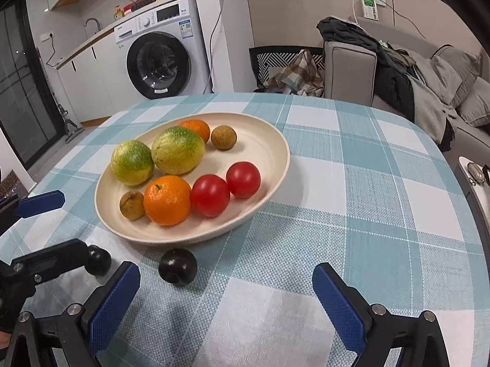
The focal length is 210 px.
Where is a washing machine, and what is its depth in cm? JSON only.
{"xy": [160, 44], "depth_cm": 87.7}
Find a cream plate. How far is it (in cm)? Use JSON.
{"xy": [261, 144], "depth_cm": 21.9}
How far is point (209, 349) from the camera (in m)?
0.106
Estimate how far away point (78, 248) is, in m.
0.103
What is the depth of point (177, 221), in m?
0.159
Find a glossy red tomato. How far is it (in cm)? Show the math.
Position in the image: (209, 195)
Edge pixels: (201, 213), (219, 177)
Apparent span = sqrt((219 - 201)^2 + (213 - 177)^2) = 40 px
Actual span ≈ 3.0 cm
Distance = focal length * actual span / apparent span = 210 * 3.0 / 40 = 15.8 cm
